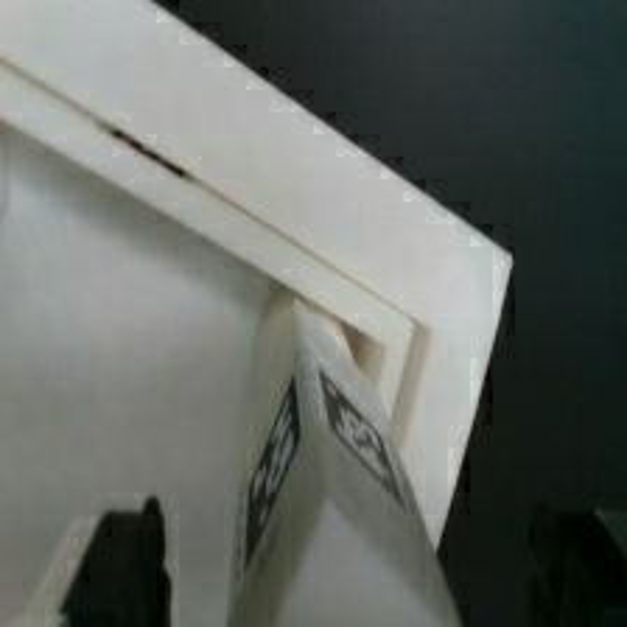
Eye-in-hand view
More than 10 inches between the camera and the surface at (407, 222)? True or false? false
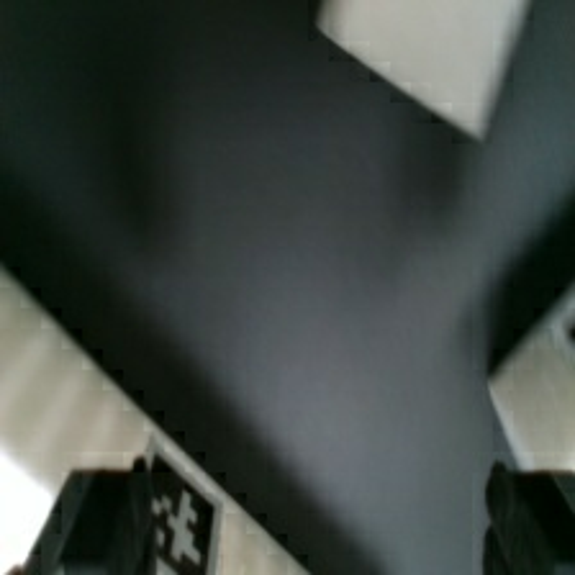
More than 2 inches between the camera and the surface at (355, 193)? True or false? true
